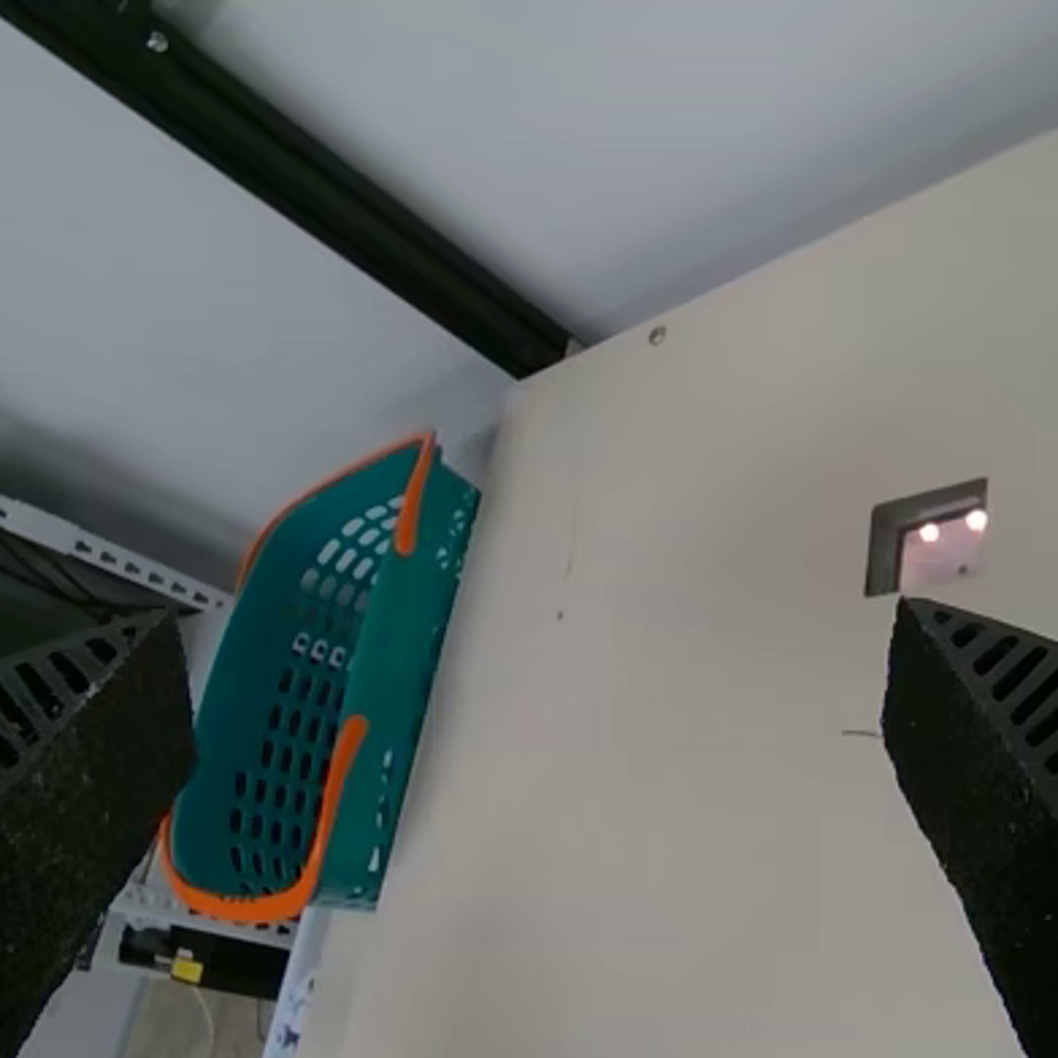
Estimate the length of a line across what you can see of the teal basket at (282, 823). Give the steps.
True size ≈ 38.3 cm
Edge pixels: (257, 921), (373, 459)
Size in the image = √((373 - 257)² + (921 - 459)²) = 476 px
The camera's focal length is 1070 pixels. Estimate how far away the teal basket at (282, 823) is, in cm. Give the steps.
Depth = focal length × true size / size in the image = 1070 × 38.3 / 476 = 86.1 cm
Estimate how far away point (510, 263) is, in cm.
78.3
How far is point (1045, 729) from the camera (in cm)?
8.5
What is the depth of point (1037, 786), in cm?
7.9
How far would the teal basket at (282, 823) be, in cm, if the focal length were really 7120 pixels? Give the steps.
Depth = focal length × true size / size in the image = 7120 × 38.3 / 476 = 572.9 cm
